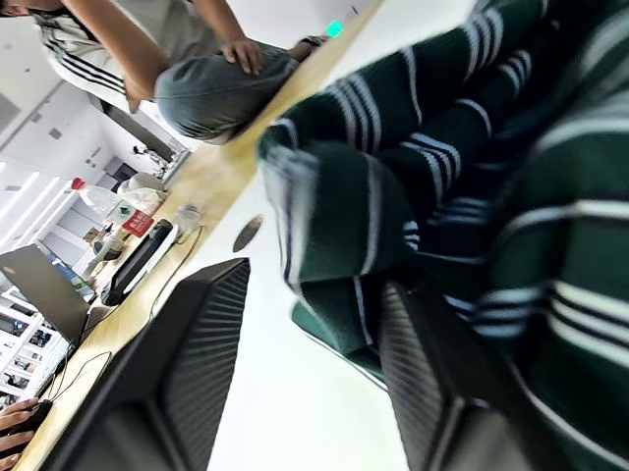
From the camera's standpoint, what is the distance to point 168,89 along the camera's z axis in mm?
716

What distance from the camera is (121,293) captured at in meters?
0.599

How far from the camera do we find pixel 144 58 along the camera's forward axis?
2.438 feet

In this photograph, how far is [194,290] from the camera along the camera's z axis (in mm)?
70

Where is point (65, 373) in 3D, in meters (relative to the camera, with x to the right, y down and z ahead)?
(-0.482, 0.236, 0.572)

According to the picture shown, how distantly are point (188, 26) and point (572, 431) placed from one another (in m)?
1.159

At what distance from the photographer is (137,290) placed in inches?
21.69

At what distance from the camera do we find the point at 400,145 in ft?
0.340

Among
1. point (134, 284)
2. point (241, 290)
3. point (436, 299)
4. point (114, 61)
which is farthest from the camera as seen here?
point (114, 61)

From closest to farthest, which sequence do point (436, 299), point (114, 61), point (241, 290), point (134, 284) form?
point (436, 299), point (241, 290), point (134, 284), point (114, 61)

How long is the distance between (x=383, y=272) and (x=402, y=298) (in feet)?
0.042

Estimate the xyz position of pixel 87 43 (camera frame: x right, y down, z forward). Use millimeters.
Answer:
(-605, -553, 781)

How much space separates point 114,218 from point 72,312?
248mm

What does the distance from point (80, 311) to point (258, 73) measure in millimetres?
758

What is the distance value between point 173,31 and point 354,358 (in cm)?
110.3

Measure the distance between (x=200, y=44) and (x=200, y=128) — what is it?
1.167ft

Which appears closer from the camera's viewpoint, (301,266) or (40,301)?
(301,266)

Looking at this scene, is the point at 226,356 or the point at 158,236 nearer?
the point at 226,356

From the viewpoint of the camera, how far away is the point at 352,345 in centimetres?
9.0

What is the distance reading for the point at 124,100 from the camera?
0.849 meters

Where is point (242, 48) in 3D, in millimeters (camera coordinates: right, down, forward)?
(-186, -518, 761)

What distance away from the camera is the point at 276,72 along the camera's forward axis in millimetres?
780

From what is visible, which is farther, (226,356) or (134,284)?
(134,284)
